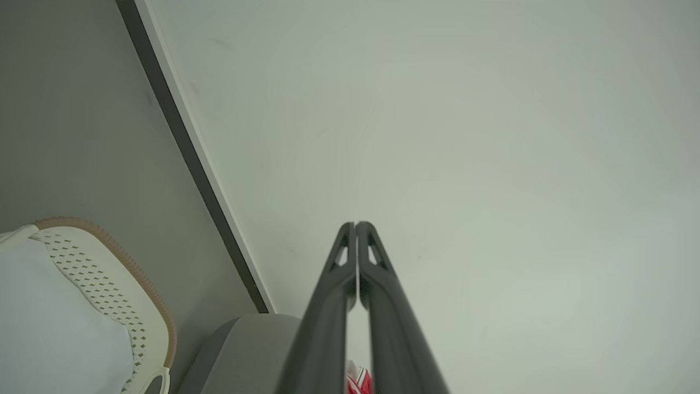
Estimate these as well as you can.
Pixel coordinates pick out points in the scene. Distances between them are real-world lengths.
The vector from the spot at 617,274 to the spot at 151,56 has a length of one hundred thirty-seven centimetres.
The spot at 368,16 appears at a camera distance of fifty-one centimetres.
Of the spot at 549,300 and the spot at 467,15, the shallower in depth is the spot at 467,15.
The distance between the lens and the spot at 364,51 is fifty-four centimetres.
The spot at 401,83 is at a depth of fifty-seven centimetres.
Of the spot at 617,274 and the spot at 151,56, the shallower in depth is the spot at 151,56.
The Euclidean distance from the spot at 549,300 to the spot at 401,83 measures eighty-three centimetres.
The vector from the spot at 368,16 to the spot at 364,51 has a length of six centimetres.
